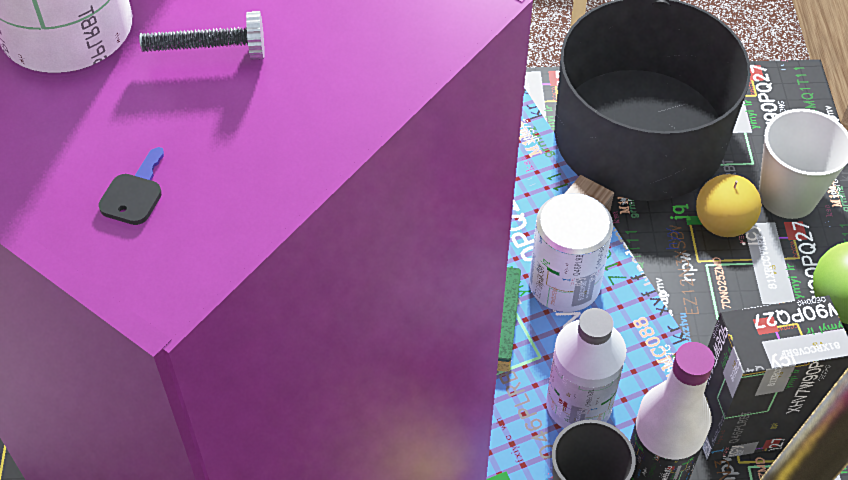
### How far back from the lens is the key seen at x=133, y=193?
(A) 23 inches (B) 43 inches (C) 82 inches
(A) 23 inches

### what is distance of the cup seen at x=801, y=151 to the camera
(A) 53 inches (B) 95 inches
(A) 53 inches

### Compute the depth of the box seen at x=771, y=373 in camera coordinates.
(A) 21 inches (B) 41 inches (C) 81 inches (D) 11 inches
(B) 41 inches

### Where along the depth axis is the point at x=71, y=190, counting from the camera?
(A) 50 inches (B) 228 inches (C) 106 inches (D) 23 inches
(D) 23 inches

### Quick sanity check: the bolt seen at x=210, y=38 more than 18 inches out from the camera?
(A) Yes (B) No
(A) Yes

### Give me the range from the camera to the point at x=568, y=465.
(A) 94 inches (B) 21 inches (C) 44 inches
(C) 44 inches

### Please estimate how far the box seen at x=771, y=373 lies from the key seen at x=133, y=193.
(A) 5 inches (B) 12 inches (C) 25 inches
(C) 25 inches

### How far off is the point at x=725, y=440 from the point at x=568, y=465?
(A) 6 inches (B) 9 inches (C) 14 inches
(A) 6 inches

